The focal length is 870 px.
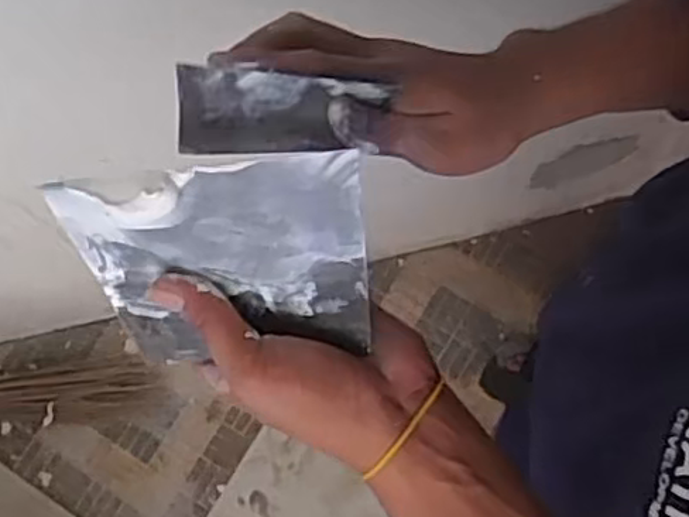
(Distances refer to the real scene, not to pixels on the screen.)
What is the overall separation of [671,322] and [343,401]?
0.135 metres

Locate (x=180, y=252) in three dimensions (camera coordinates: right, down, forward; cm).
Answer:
(-7.3, -0.3, 38.5)

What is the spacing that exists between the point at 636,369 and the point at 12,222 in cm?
85.8

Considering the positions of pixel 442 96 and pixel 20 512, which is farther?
pixel 20 512

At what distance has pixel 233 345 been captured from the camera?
0.372m

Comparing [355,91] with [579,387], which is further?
[579,387]

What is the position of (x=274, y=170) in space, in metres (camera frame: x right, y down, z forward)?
(-0.028, -0.035, 0.347)

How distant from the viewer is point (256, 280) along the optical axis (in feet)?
1.249

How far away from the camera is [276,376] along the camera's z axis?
1.207 feet

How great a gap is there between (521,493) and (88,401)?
124.8 cm

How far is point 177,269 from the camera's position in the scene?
1.277ft

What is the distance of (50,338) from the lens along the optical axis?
155.8 centimetres

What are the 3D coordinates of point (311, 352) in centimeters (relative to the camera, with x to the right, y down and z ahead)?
(-1.4, 4.1, 37.9)

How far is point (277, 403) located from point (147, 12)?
40.9cm

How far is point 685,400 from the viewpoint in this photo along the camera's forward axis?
1.021 feet

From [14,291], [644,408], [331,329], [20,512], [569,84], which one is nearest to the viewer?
[644,408]

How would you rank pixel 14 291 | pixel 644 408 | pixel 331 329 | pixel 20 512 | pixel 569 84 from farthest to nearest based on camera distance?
pixel 20 512, pixel 14 291, pixel 569 84, pixel 331 329, pixel 644 408

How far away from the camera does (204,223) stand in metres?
0.371

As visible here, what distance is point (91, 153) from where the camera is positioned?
2.915 ft

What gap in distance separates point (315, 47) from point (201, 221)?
8.9 centimetres

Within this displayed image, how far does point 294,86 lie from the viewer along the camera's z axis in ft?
1.179

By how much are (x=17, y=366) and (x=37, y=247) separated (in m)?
0.485
